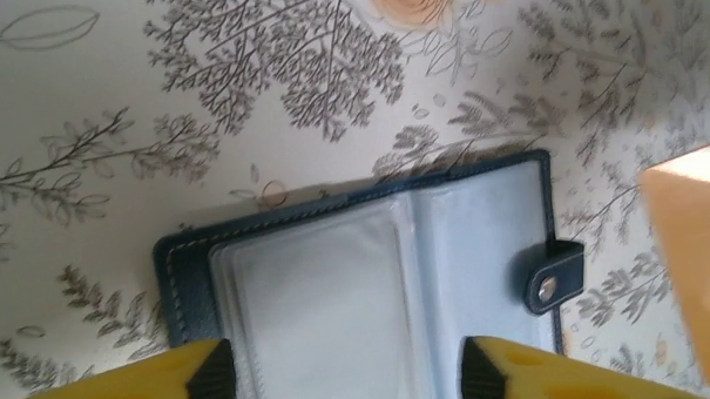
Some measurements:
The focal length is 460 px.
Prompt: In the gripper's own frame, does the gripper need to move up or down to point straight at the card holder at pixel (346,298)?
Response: down

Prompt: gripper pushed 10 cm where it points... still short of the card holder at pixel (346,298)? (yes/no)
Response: no

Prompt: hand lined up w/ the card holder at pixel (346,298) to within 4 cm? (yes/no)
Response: yes

